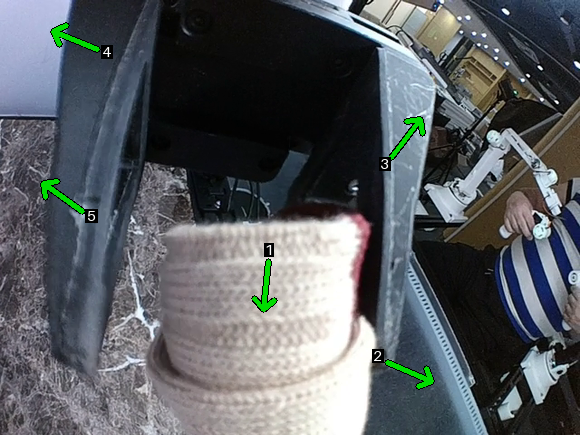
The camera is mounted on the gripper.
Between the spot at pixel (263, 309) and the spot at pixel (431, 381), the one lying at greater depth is the spot at pixel (431, 381).
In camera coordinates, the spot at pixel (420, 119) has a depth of 0.07 meters.
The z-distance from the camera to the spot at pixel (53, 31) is 0.42 meters.
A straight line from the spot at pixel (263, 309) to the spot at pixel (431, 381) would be 0.64 meters long.
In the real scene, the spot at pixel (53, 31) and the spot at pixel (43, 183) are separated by 0.32 meters, point to point.
